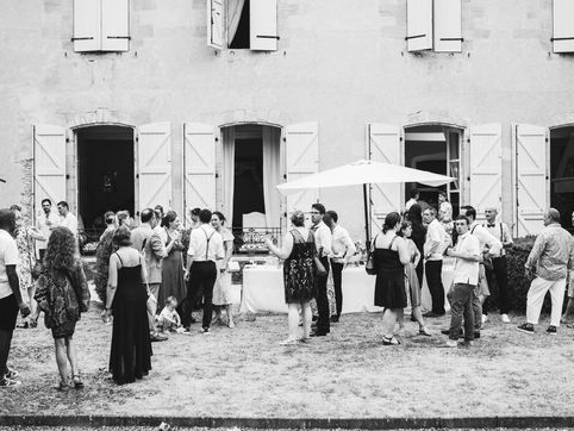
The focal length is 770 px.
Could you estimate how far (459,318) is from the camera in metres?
8.13

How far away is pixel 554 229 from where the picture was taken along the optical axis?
8.77 metres

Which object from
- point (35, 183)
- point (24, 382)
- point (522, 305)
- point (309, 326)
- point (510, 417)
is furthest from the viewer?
point (35, 183)

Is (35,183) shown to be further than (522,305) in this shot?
Yes

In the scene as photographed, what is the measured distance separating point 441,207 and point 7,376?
244 inches

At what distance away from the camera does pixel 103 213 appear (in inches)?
627

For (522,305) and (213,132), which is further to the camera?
(213,132)

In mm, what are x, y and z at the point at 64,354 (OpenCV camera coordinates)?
(-1906, 1189, 6650)

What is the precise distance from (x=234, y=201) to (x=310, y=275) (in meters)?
6.29

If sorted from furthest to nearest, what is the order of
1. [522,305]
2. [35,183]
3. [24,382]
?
[35,183]
[522,305]
[24,382]

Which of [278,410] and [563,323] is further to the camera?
[563,323]

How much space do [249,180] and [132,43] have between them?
328cm

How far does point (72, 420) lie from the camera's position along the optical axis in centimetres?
574

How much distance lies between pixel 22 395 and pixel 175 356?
184 cm

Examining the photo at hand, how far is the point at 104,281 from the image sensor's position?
33.1 ft

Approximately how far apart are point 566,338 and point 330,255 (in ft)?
9.70

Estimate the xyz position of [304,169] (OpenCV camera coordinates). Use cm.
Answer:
(30, -81, 1351)

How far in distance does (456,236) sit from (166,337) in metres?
4.82

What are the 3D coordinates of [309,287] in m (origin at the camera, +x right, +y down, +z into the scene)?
(0.24, 0.79, 8.50)

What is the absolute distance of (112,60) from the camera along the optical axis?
1352 centimetres

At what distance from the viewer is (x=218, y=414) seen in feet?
18.9

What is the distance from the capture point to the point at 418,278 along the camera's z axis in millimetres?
10292

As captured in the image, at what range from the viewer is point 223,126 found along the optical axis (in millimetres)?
13625
